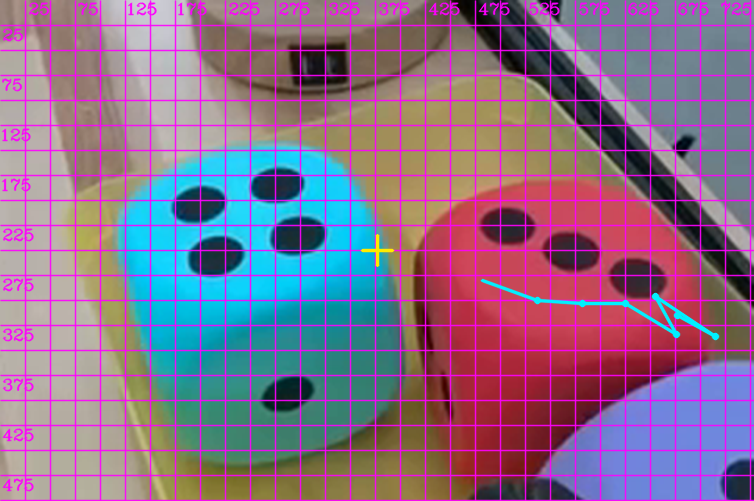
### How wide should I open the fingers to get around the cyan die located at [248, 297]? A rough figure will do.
0.08 m

